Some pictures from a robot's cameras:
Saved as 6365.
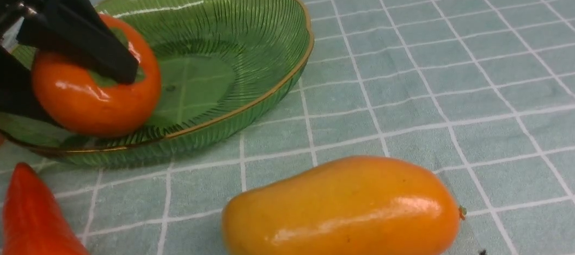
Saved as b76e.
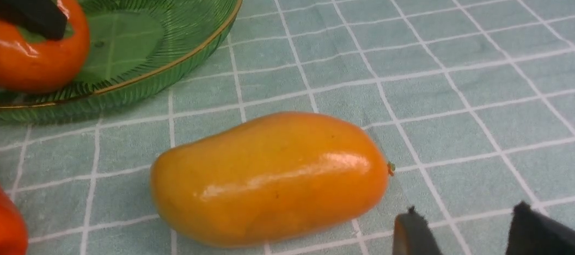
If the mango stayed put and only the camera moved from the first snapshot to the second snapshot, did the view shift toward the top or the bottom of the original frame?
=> The bottom.
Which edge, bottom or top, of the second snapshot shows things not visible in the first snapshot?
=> Bottom.
